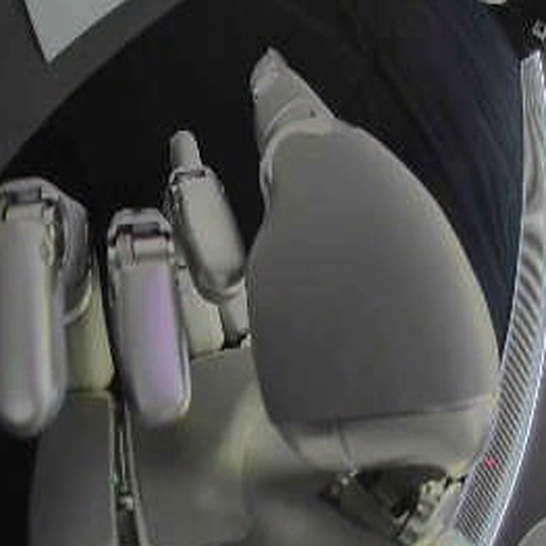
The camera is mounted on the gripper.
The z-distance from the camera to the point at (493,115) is 119.7 centimeters.
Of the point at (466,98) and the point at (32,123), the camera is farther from the point at (466,98).
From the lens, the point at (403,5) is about 91.7 centimeters away.
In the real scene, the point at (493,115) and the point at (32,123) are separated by 189.6 centimeters, point to point.
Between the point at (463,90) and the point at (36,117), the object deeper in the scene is the point at (463,90).
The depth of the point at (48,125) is 21.0 centimeters.
